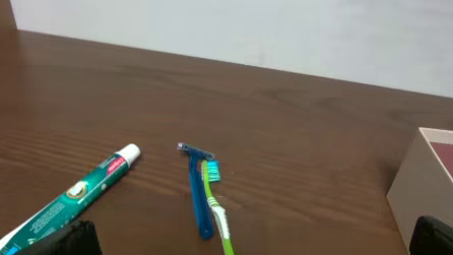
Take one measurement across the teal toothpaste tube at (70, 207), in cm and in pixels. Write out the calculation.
Physical size ≈ 2.4 cm
Edges: (61, 194), (77, 215)
Size in pixels = √((77 − 61)² + (215 − 194)²) = 26 px
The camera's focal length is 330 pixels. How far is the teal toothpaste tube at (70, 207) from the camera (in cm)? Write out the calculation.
Distance = focal length × physical size ÷ size in pixels = 330 × 2.4 ÷ 26 = 30.5 cm
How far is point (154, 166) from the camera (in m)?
0.36
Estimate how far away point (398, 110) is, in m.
0.54
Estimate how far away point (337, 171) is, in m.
0.39
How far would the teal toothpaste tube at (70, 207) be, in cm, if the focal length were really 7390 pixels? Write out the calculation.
Distance = focal length × physical size ÷ size in pixels = 7390 × 2.4 ÷ 26 = 682.2 cm
